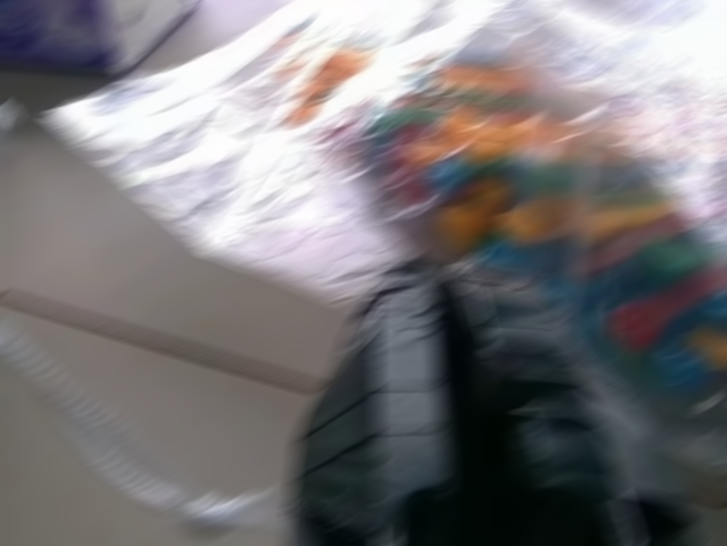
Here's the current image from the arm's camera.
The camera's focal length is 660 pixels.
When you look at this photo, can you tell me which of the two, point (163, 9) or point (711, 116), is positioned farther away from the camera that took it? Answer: point (163, 9)
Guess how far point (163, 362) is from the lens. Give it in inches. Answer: 7.1
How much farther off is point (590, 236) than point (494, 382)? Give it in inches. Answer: 3.2
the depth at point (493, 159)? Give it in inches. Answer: 6.5
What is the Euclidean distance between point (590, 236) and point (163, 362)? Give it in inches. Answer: 4.5
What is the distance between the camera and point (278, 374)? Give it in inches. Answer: 6.9
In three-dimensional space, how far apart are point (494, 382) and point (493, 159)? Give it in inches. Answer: 4.3
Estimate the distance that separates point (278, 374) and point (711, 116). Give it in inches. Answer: 5.0
